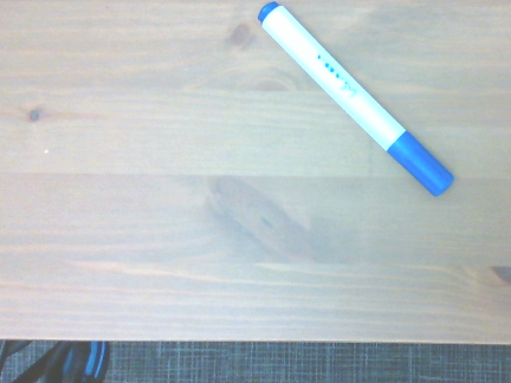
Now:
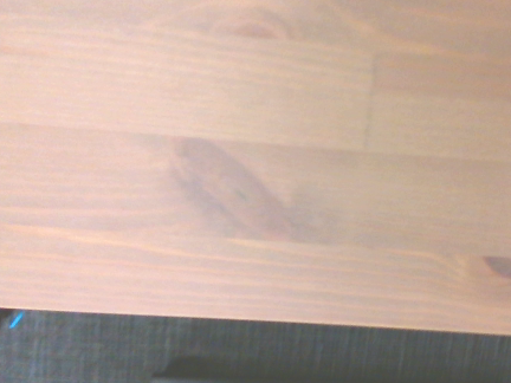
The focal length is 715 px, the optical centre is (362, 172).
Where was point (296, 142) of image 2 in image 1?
[310, 174]
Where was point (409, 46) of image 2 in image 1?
[399, 85]
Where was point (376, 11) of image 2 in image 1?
[368, 60]
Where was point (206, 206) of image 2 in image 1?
[236, 236]
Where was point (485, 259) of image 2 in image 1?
[494, 269]
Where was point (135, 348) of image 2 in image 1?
out of view
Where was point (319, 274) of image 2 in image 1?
[340, 295]
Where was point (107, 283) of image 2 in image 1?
[151, 315]
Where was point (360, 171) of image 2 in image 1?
[368, 195]
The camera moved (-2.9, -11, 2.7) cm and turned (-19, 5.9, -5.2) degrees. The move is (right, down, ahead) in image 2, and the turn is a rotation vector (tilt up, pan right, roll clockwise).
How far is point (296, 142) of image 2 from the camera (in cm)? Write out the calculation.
Same point in image 1: (310, 174)
Lens distortion: small
With the camera's turn undone = (310, 174) rotated by (19, -5.9, 5.2) degrees = (241, -82)
Parallax in y = -82 - 142 = -224 px
Pixels from centre = -82 - 172 = -254 px
Depth = (focal length × move down - pixels from centre × move ahead) / parallax = (715 × (-11) - (-254) × 2.7) / (-224) = (-7865 - (-685.8)) / (-224) = -7179.2 / (-224) = 32.0 cm
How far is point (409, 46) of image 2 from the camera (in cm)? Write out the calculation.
Same point in image 1: (399, 85)
Lens distortion: small
With the camera's turn undone = (399, 85) rotated by (19, -5.9, 5.2) degrees = (345, -175)
Parallax in y = -175 - 46 = -221 px
Pixels from centre = -175 - 172 = -347 px
Depth = (focal length × move down - pixels from centre × move ahead) / parallax = (715 × (-11) - (-347) × 2.7) / (-221) = (-7865 - (-936.9)) / (-221) = -6928.1 / (-221) = 31.3 cm
